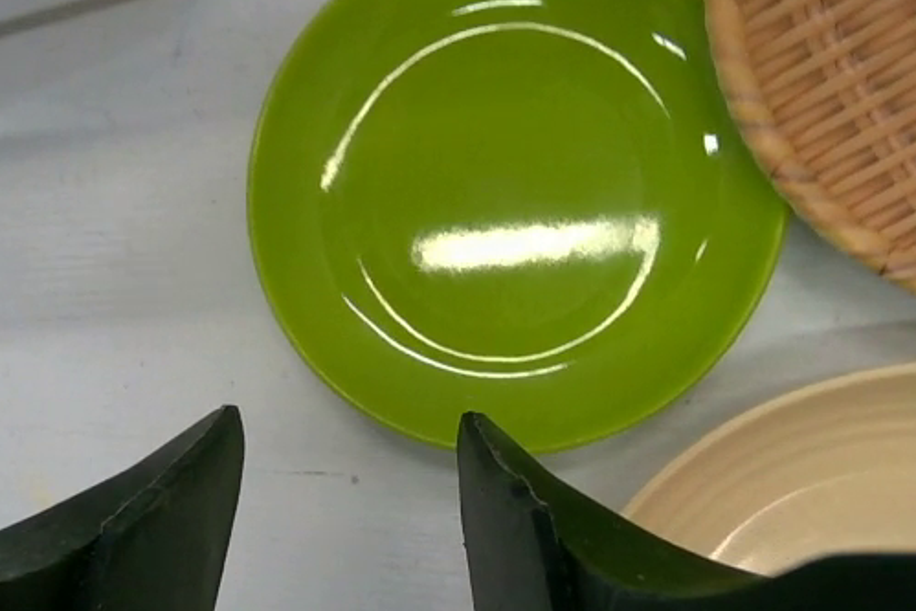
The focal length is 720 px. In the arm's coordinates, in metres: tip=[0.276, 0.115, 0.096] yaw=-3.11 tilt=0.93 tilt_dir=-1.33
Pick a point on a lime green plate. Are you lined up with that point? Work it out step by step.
Lime green plate: at (518, 173)
Spot straight below the gripper: (415, 410)
Error right in the image: about 0.029 m
Error up in the image: about 0.070 m
Image right, in the arm's axes = (cos(yaw), sin(yaw)) = (cos(-3.11), sin(-3.11)) = (-1.000, -0.032)
Image up, in the arm's axes = (-sin(yaw), cos(yaw)) = (0.032, -1.000)
Move = error right * image right + error up * image up = 0.029 * (-1.000, -0.032) + 0.070 * (0.032, -1.000) = (-0.027, -0.071) m
New position = tip + move = (0.276, 0.115) + (-0.027, -0.071) = (0.249, 0.044) m
Distance to move = sqrt((-0.027)^2 + (-0.071)^2) = 0.076 m
Lined up (within 0.02 m)? 0.076 >= 0.02, so no
